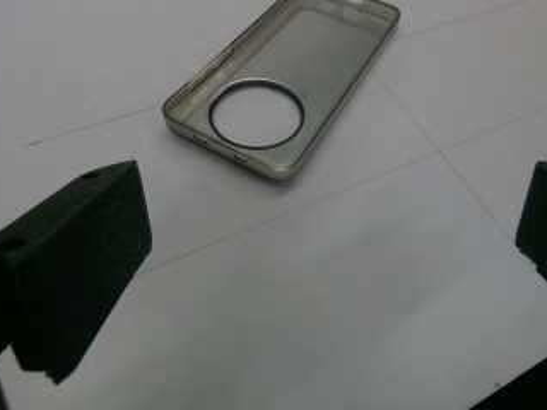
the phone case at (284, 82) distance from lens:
225 mm
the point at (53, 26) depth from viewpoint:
250 mm
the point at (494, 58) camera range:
236 mm
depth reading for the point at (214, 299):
161 mm
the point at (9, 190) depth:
190 mm
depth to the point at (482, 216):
179 mm
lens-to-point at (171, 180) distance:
192 mm
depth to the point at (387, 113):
213 mm
